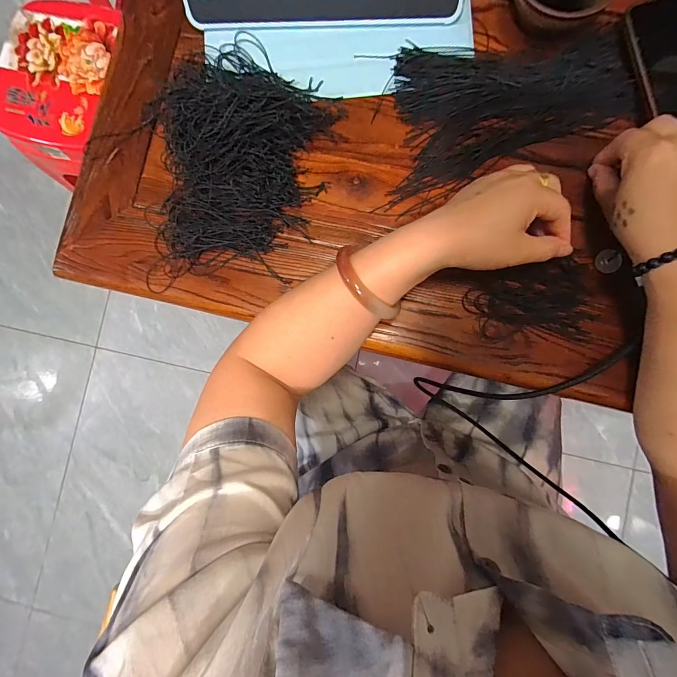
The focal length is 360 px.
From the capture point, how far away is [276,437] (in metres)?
0.25

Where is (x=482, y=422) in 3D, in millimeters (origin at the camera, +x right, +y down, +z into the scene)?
(213, 124, 528)

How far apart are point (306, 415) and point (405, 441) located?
15.0 centimetres

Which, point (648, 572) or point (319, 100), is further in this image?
point (319, 100)

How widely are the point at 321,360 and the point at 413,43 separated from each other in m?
0.32

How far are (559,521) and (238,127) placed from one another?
0.39 m

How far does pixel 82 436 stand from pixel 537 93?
134.5cm

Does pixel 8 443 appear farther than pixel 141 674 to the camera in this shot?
Yes

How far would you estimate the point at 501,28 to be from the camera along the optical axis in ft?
1.12

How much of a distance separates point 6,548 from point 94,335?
0.73m

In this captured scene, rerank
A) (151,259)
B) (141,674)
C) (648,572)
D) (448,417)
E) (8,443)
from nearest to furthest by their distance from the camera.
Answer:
(141,674) < (648,572) < (151,259) < (448,417) < (8,443)

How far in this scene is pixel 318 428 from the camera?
505mm

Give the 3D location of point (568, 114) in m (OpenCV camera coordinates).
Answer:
(0.212, -0.207, 0.328)

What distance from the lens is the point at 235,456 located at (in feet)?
0.74

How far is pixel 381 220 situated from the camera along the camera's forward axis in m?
0.34

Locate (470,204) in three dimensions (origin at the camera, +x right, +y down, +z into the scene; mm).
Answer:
(93, -95, 250)

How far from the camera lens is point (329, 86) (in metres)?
0.35

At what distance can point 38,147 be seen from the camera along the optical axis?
67.2 cm

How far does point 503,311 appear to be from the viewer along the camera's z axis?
324 millimetres

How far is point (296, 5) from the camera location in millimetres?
342

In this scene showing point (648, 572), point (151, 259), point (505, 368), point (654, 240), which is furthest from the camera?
point (151, 259)

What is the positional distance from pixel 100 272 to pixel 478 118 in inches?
15.73

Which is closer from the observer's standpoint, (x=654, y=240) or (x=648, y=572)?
(x=648, y=572)
